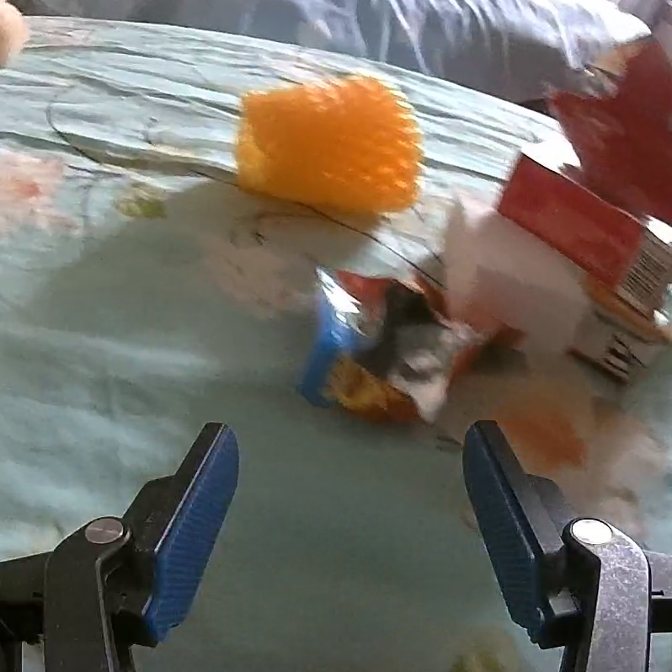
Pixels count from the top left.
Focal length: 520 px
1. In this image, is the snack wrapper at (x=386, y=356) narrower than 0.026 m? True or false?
false
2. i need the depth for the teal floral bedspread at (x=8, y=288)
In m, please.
Somewhere near 0.166 m.
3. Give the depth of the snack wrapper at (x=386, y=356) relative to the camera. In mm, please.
I'd estimate 163 mm.
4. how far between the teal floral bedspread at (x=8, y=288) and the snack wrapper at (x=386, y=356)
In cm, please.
Best guess: 14.2 cm.
